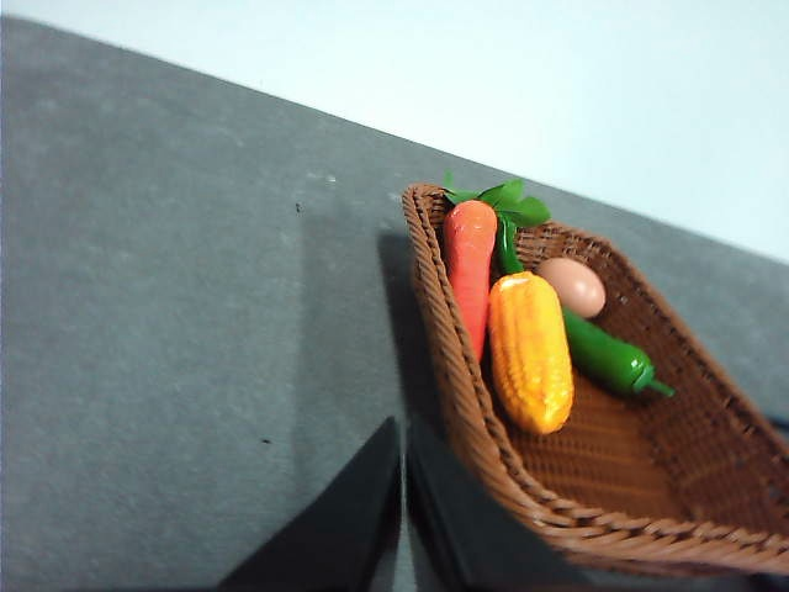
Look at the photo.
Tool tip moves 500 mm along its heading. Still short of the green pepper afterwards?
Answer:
no
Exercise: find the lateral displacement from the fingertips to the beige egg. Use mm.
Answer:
right: 128
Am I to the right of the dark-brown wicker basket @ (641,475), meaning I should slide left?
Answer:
no
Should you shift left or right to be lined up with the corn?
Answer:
right
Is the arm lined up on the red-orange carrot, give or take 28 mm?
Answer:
no
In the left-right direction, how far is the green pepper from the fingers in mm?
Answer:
right: 133
